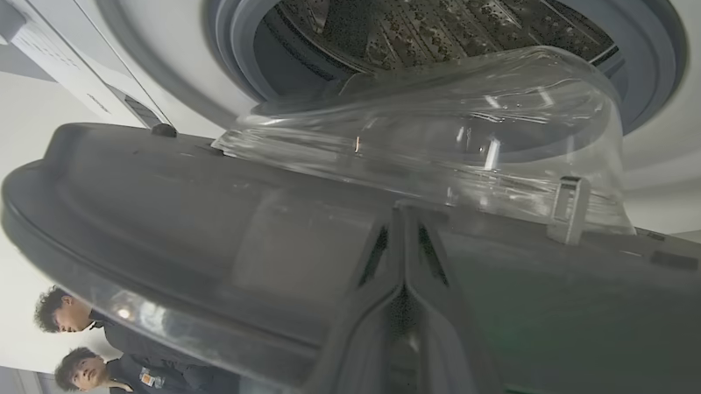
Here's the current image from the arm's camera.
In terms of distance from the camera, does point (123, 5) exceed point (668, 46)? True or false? true
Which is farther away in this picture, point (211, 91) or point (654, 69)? point (211, 91)
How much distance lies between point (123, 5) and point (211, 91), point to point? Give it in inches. 4.2 in
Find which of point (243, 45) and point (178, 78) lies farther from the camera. point (178, 78)
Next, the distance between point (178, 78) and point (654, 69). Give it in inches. 12.3 in
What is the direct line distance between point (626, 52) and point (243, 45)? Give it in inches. 8.4 in
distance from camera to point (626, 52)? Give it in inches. 7.7 in
